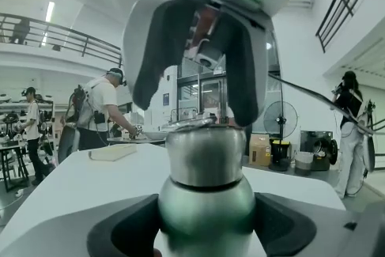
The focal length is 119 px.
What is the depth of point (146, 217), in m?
0.07
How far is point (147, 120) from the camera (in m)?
4.15
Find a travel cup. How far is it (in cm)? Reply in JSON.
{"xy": [205, 221], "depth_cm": 6.0}
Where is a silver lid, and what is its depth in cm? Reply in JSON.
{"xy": [205, 156], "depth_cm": 6.2}
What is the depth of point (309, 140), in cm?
229.8
